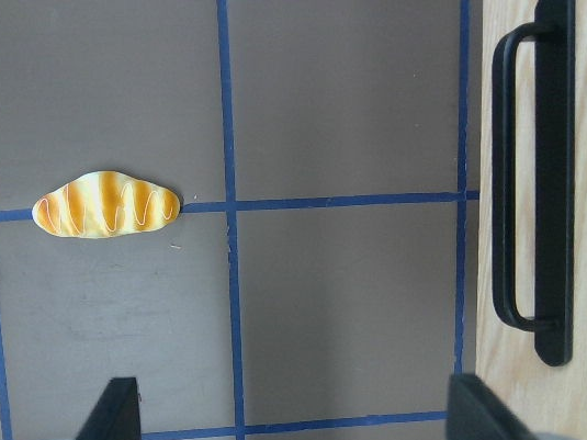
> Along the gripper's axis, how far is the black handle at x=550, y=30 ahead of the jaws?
About 0.164 meters, forward only.
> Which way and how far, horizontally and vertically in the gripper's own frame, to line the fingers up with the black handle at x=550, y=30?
Move the gripper 0.151 meters right and 0.139 meters up.
